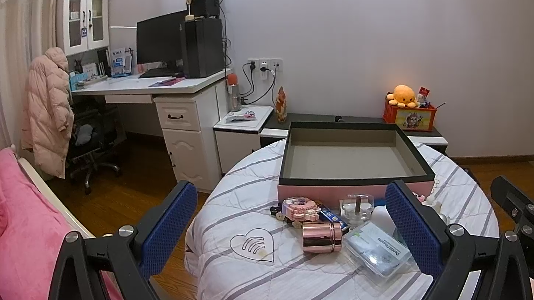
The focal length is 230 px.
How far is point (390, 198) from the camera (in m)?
0.101
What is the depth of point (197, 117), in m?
1.185
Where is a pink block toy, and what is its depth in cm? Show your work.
Pixel: (299, 207)
Opposite edges: (281, 209), (319, 209)
Apparent size = 319 - 281 = 38 px
Actual size ≈ 5.7 cm
Distance = focal length × actual size / apparent size = 230 × 5.7 / 38 = 34.5 cm
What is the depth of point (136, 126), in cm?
204.1
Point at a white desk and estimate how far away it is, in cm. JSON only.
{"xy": [147, 91], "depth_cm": 117.1}
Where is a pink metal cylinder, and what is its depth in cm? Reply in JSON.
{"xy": [322, 237], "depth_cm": 26.5}
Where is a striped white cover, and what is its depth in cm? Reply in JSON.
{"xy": [294, 290], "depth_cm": 21.9}
